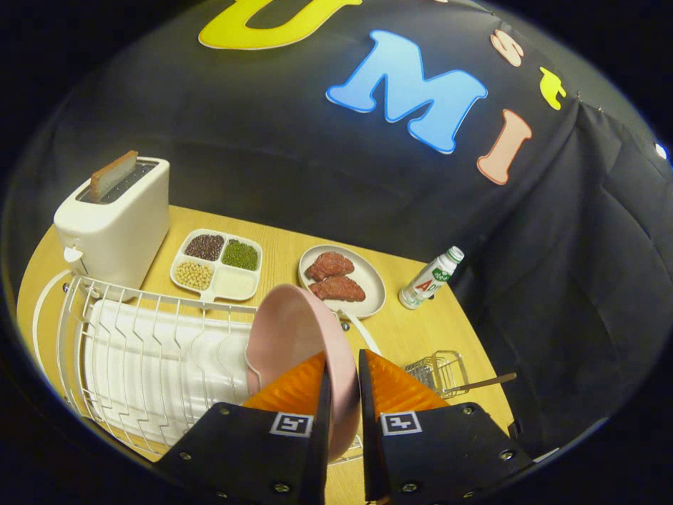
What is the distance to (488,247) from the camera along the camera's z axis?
32.17 inches

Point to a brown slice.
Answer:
(113, 174)

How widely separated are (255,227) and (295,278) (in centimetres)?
19.0

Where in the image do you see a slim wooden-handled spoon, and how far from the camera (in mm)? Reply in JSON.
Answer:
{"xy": [488, 382], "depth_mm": 242}

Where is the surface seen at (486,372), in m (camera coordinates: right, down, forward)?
(0.382, 0.350, 0.431)

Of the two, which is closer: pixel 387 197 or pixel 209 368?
pixel 209 368

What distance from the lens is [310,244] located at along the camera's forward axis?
561 millimetres

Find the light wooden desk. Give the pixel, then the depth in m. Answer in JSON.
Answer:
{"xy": [413, 331], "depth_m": 0.458}

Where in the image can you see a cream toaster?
[116,217]

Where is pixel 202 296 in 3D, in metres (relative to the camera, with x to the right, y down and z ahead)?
(-0.199, 0.072, 0.301)

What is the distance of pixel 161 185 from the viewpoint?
0.925 ft

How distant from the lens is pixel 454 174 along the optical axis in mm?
557

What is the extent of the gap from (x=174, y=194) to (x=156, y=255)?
206 millimetres

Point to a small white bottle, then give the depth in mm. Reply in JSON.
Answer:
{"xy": [431, 277], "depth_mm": 459}

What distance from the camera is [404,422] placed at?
0.056m

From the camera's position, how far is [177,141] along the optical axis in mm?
361

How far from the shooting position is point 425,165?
1.728 feet

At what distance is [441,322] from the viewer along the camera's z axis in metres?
0.523

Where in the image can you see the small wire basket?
(438,370)

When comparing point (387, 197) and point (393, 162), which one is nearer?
point (393, 162)

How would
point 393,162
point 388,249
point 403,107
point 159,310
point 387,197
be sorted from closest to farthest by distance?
point 159,310
point 403,107
point 393,162
point 387,197
point 388,249

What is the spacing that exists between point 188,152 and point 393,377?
0.558 meters

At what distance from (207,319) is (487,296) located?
3.081ft
